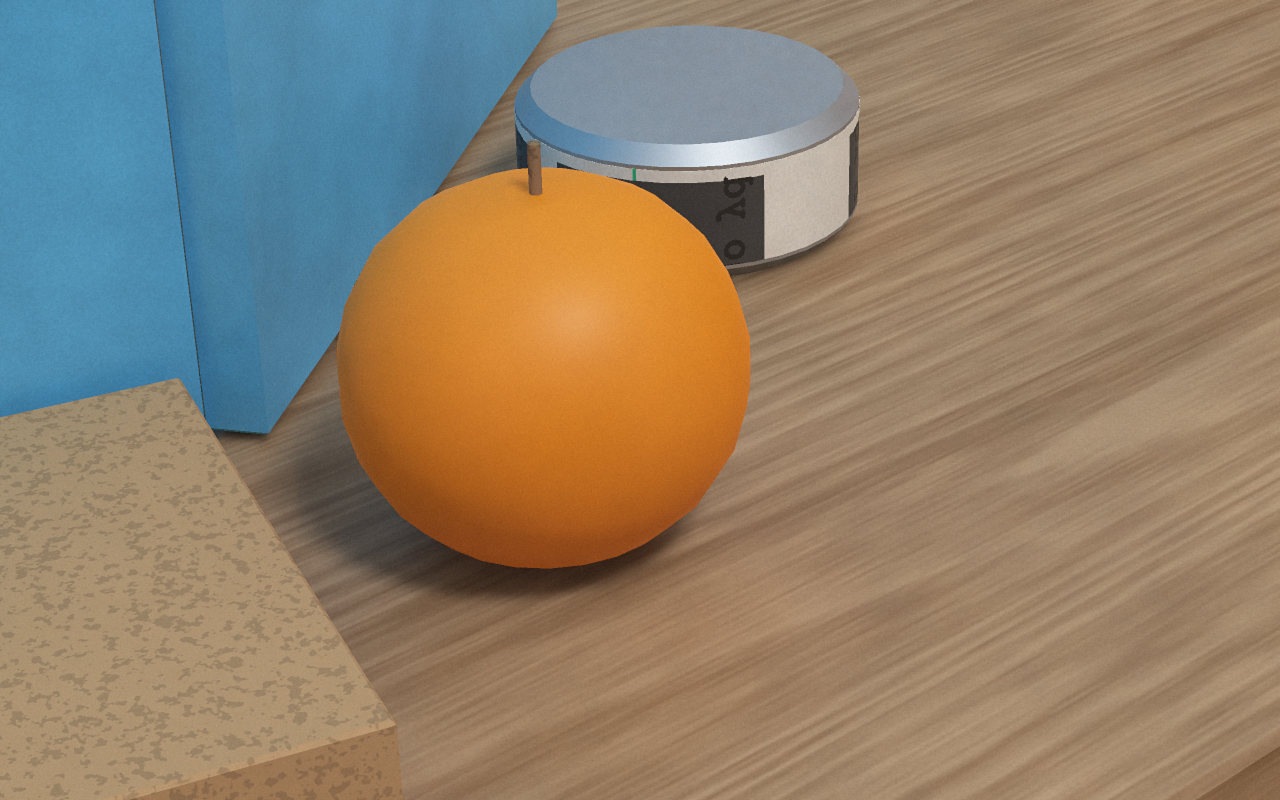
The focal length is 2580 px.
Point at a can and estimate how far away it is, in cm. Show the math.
Position in the image: (707, 132)
Opposite edges: (557, 54), (856, 204)
Apparent span = √((856 - 557)² + (204 - 54)²) = 335 px
Physical span ≈ 8.6 cm
Distance = focal length × physical span / apparent span = 2580 × 8.6 / 335 = 66.2 cm
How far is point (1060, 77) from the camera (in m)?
0.72
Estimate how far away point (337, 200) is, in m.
0.58
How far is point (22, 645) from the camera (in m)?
0.45
